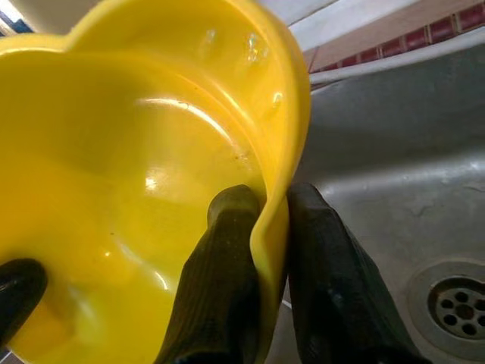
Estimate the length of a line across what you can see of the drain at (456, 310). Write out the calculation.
Physical size ≈ 4.8 cm
Endpoints: (456, 277), (456, 336)
Size in the image = 336 - 277 = 59 px
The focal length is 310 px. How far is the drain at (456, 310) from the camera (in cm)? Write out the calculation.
Distance = focal length × physical size / size in the image = 310 × 4.8 / 59 = 25.2 cm
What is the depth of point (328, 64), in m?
0.30
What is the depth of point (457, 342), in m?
0.25
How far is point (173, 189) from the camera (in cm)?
11.6
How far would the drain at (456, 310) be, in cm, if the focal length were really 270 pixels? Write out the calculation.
Distance = focal length × physical size / size in the image = 270 × 4.8 / 59 = 22.0 cm
